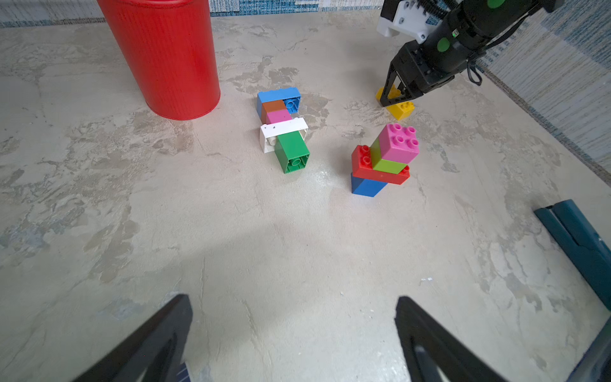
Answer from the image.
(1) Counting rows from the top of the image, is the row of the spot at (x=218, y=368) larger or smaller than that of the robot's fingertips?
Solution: larger
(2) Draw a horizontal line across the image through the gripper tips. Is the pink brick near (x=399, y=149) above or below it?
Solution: above
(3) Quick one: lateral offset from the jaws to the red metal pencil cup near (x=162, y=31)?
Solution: left by 13 cm
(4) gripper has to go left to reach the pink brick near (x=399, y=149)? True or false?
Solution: false
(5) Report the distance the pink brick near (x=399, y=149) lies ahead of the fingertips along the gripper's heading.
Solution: 15 cm
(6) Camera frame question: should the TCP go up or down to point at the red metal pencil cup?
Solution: up
